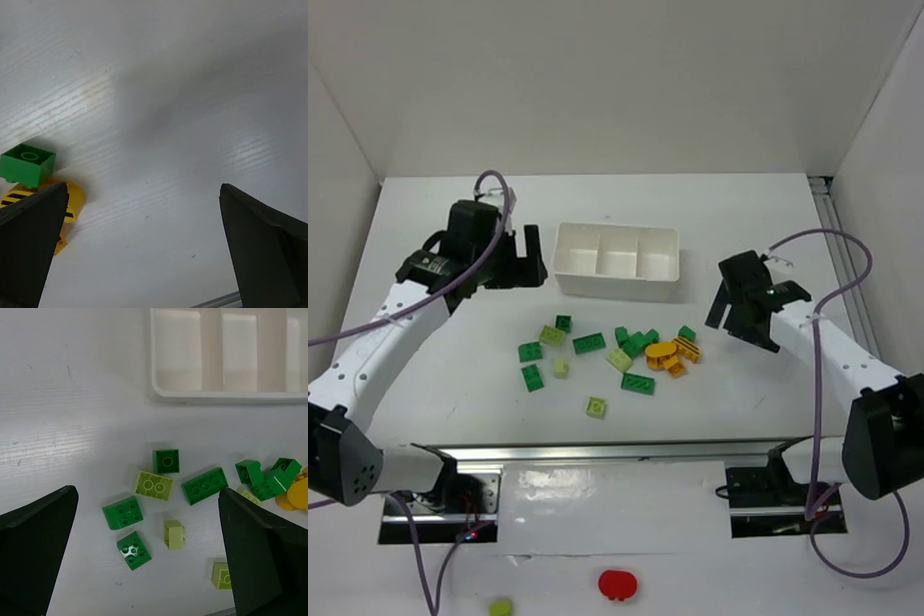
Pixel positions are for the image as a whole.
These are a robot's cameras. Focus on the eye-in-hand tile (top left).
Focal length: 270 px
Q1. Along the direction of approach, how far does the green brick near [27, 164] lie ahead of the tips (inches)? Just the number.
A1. 1.6

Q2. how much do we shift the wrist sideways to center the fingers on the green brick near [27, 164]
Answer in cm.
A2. left: 8.9

